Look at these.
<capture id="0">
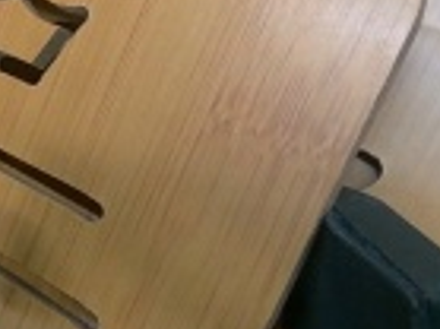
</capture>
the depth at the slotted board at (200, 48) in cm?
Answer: 9.1 cm
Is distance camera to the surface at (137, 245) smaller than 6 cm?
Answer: No
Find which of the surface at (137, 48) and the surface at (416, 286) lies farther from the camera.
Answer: The surface at (137, 48)
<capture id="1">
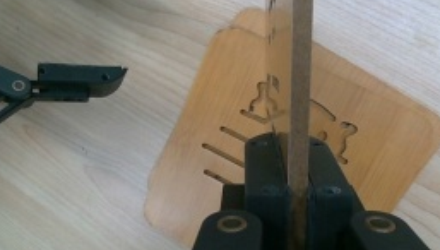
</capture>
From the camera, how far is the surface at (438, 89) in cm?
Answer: 19.6 cm
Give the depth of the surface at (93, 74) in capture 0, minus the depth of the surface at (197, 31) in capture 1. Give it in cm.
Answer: -14.5 cm
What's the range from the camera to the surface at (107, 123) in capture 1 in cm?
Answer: 26.7 cm
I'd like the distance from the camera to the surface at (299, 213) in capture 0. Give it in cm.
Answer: 8.5 cm
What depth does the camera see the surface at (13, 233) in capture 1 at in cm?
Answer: 30.3 cm
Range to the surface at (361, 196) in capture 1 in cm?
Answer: 20.6 cm
